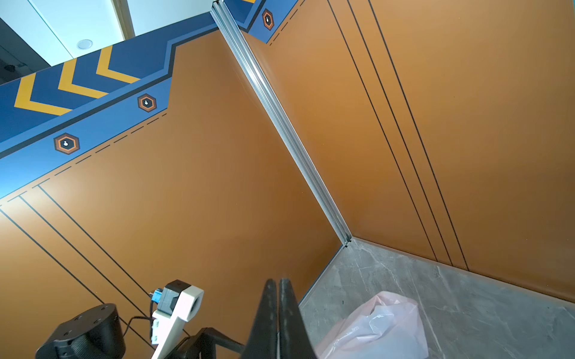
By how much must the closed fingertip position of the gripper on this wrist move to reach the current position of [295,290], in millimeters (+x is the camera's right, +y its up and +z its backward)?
(59, -366, -678)

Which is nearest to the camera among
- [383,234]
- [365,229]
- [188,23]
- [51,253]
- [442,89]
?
[442,89]

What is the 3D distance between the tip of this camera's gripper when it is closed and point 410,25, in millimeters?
450

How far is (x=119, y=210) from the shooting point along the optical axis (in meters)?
0.53

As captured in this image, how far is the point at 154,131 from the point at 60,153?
7.92 inches

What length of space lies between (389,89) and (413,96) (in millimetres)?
49

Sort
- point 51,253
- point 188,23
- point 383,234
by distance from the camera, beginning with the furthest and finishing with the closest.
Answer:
point 383,234, point 188,23, point 51,253

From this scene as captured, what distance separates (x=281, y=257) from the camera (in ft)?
2.46

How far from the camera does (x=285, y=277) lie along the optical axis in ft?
2.47

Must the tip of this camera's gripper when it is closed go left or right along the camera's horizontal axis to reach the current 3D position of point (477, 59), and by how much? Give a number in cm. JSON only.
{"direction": "right", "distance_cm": 30.9}

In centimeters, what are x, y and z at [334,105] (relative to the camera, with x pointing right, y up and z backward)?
(14.9, 17.9, -56.4)

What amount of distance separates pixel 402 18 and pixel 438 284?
0.60 metres

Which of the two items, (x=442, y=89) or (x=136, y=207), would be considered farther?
(x=136, y=207)

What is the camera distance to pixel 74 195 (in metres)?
0.49

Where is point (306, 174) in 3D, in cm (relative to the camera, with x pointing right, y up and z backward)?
(10.3, -0.1, -80.6)

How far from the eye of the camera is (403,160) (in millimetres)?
503

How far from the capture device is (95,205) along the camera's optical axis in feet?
1.65

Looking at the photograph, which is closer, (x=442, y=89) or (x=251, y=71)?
(x=442, y=89)

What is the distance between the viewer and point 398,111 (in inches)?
17.54

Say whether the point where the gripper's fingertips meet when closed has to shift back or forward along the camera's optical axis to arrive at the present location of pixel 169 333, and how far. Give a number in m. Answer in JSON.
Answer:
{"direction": "forward", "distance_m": 0.155}

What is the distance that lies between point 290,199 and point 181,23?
2.097 ft

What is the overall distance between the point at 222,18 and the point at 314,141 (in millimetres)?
479

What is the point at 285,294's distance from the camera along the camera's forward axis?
8.1cm

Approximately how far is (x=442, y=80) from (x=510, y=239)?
1.157 feet

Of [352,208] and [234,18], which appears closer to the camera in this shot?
[234,18]

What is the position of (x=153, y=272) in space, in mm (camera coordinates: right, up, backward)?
(-353, -255, -559)

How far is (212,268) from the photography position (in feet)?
2.08
